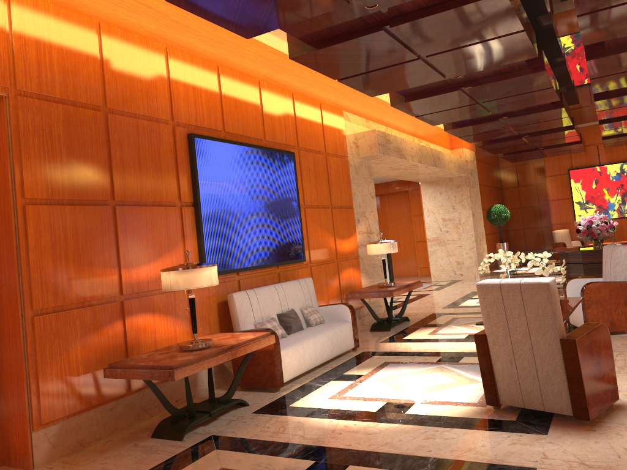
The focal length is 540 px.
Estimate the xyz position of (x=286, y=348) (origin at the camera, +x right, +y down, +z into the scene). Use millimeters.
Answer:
(-260, 1320, 5293)

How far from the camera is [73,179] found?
4250mm

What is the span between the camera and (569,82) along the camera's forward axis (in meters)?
11.4

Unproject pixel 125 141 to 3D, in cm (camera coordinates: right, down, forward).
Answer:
(-165, -63, 476)

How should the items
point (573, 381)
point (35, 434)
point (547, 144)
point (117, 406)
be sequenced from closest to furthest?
point (573, 381)
point (35, 434)
point (117, 406)
point (547, 144)

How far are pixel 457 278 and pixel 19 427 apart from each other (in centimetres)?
1233

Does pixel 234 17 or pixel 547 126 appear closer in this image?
pixel 234 17

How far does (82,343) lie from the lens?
4147mm

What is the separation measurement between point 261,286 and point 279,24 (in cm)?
295

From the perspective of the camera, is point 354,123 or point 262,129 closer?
point 262,129

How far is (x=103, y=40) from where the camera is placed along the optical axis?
4.68 m

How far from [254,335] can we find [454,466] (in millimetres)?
2139

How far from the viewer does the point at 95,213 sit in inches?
173

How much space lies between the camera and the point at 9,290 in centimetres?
385

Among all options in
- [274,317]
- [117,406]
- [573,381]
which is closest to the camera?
[573,381]

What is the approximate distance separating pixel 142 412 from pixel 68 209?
184 cm

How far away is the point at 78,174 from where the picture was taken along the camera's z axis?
4298 millimetres

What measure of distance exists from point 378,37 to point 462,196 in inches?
391

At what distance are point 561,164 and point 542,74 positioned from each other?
11.5 metres

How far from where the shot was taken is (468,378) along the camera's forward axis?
192 inches

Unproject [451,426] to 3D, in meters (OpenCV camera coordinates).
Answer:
(0.95, 1.47, 3.74)

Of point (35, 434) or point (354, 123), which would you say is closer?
point (35, 434)

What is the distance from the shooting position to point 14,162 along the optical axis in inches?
152
